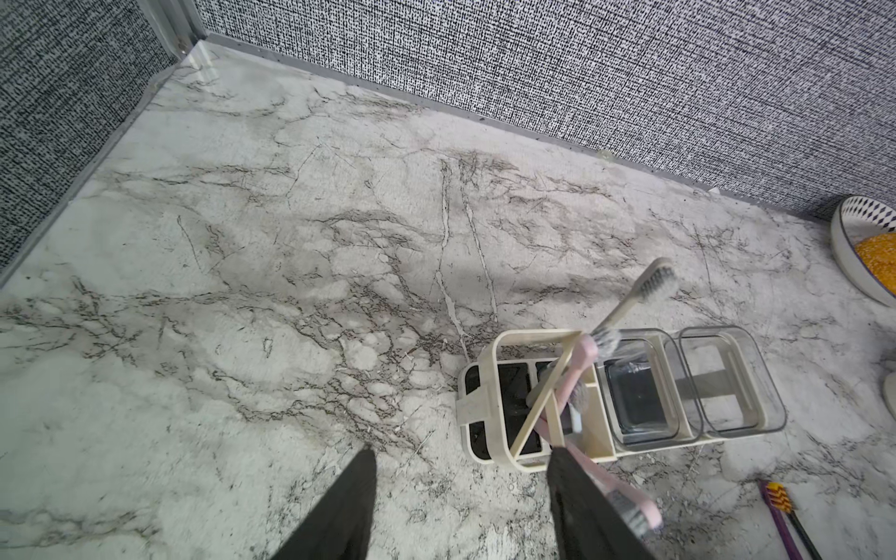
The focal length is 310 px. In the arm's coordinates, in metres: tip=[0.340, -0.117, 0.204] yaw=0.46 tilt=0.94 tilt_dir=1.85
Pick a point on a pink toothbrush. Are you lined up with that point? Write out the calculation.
Pink toothbrush: at (577, 374)
Spot straight below the gripper: (404, 452)
Error right in the picture ≈ 0.090 m
Error up in the picture ≈ 0.041 m
Picture right, in the arm's axes = (cos(yaw), sin(yaw)) = (cos(0.46), sin(0.46)) = (0.896, 0.444)
Picture up, in the arm's axes = (-sin(yaw), cos(yaw)) = (-0.444, 0.896)
Move = error right × picture right + error up × picture up = 0.090 × (0.896, 0.444) + 0.041 × (-0.444, 0.896) = (0.062, 0.077) m
New position = tip + move = (0.340, -0.117) + (0.062, 0.077) = (0.402, -0.040) m
Length of the move = √(0.062² + 0.077²) = 0.099 m
Lined up (within 0.02 m)? 0.099 ≥ 0.02, so no
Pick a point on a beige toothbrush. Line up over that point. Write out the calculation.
Beige toothbrush: at (652, 283)
Spot straight below the gripper: (404, 452)
Error right in the picture ≈ 0.099 m
Error up in the picture ≈ 0.071 m
Picture right, in the arm's axes = (cos(yaw), sin(yaw)) = (cos(0.46), sin(0.46)) = (0.896, 0.444)
Picture up, in the arm's axes = (-sin(yaw), cos(yaw)) = (-0.444, 0.896)
Move = error right × picture right + error up × picture up = 0.099 × (0.896, 0.444) + 0.071 × (-0.444, 0.896) = (0.057, 0.108) m
New position = tip + move = (0.340, -0.117) + (0.057, 0.108) = (0.397, -0.009) m
Length of the move = √(0.057² + 0.108²) = 0.122 m
Lined up already (within 0.02 m)? 0.122 ≥ 0.02, so no
